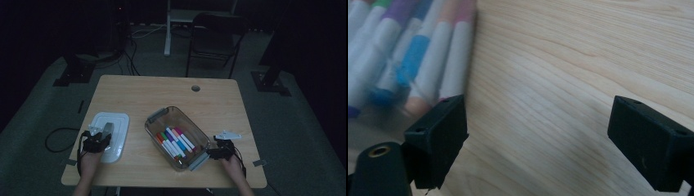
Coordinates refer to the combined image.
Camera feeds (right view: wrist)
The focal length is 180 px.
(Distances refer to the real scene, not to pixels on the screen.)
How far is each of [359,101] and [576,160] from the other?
0.487 feet

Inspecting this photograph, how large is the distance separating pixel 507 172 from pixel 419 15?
0.167 metres

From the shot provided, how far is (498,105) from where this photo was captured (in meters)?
0.136

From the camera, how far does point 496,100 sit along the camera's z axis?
138 millimetres

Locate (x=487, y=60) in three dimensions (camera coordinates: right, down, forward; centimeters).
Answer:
(-3.0, -3.4, 16.2)

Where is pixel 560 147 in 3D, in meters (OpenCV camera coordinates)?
(0.025, 0.031, 0.115)

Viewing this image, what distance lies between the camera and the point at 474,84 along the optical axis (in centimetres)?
14.8

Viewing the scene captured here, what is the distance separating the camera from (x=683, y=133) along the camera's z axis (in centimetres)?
6.0

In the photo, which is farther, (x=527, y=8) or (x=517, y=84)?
(x=527, y=8)

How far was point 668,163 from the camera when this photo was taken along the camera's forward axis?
6.1cm

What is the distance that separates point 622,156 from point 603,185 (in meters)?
0.021

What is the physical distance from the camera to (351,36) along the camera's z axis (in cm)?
15.4

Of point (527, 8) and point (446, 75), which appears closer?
point (446, 75)

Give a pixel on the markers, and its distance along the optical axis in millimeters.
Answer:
[408,68], 137 millimeters

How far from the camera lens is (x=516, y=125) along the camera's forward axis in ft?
0.414

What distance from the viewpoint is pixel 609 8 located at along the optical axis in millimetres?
183

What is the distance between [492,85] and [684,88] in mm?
138

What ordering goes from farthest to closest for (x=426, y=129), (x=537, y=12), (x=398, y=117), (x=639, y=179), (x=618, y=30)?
(x=537, y=12), (x=618, y=30), (x=398, y=117), (x=639, y=179), (x=426, y=129)
